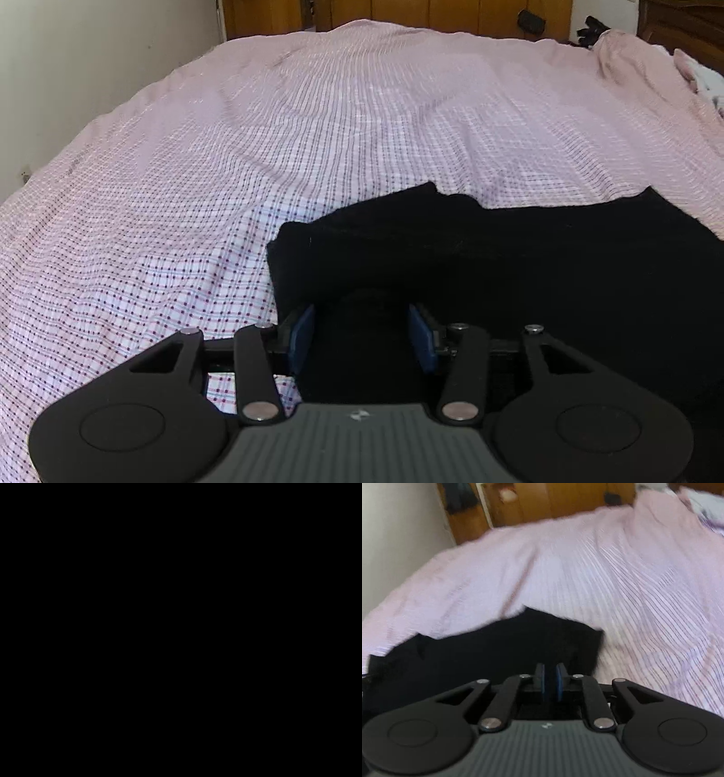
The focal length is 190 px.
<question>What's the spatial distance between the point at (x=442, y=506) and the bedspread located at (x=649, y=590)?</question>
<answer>Around 414.7 centimeters, point to point.</answer>
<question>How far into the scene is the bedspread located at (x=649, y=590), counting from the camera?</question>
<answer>Looks like 29.1 centimeters.</answer>
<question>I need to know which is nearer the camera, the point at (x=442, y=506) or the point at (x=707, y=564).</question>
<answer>The point at (x=707, y=564) is in front.</answer>
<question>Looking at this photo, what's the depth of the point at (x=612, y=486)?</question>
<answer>It's about 213.3 centimeters away.</answer>
